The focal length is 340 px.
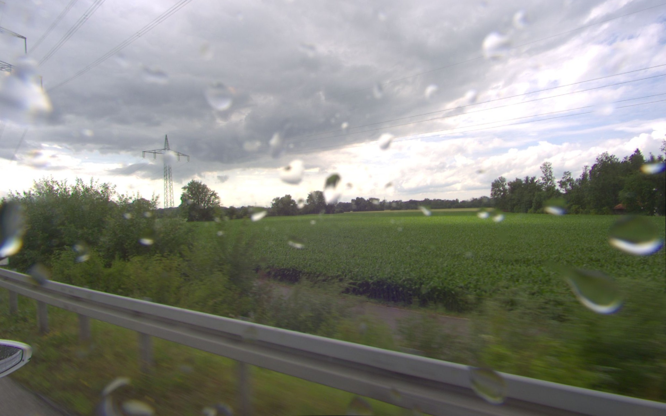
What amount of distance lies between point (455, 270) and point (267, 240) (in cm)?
3587

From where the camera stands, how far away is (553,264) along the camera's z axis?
26033 mm

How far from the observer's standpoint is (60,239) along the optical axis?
14.1 m

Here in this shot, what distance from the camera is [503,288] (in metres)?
18.7

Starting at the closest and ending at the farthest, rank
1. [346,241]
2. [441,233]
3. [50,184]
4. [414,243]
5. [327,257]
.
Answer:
[50,184]
[327,257]
[414,243]
[346,241]
[441,233]

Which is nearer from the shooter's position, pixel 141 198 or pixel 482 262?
pixel 141 198

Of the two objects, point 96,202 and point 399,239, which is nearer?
point 96,202

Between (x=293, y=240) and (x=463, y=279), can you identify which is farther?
(x=293, y=240)

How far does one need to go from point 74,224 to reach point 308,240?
134ft

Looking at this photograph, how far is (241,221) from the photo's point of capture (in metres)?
10.7

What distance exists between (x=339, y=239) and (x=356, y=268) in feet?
83.2

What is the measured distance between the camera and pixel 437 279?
69.6ft

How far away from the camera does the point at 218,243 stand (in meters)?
10.8

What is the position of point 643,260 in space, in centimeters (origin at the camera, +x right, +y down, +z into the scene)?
(2427, 344, 2667)

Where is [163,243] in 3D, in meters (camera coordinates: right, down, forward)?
(-6.61, 1.09, 13.23)

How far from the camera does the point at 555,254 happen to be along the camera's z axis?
29189 mm

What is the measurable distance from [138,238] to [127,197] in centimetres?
396

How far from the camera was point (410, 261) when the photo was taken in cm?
2774

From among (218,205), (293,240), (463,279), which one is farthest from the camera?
(293,240)

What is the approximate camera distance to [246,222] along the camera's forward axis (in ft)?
35.6

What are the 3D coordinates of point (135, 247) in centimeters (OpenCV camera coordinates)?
(-782, 127, 1347)

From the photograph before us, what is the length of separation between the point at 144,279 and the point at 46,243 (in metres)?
8.39

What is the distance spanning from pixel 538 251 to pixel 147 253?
32.9 m
